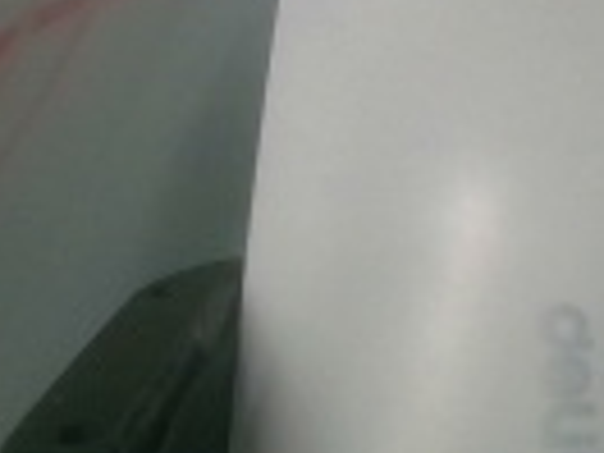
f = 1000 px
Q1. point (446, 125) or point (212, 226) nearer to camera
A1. Point (446, 125)

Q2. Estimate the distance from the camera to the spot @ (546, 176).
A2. Roughly 3.4 inches

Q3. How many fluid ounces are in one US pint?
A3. 16 fluid ounces

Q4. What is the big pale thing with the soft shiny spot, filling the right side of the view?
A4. A smooth, whitish-grey surface with faint lettering

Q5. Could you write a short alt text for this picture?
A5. A blurry close-up of a pale, glossy surface with faint sideways lettering, beside a dark angular shape on a grey-green background.

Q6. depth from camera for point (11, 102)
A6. Roughly 4.9 inches

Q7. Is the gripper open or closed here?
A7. Can't tell from this view

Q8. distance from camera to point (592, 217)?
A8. Roughly 3.3 inches

